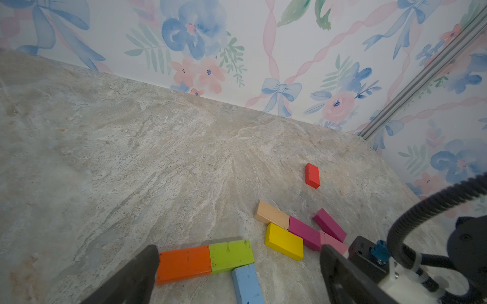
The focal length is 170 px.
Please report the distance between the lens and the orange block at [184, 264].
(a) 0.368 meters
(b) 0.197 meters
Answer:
(b) 0.197 meters
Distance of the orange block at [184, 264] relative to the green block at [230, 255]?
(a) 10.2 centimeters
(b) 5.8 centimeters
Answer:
(b) 5.8 centimeters
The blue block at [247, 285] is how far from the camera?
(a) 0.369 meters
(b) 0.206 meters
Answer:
(b) 0.206 meters
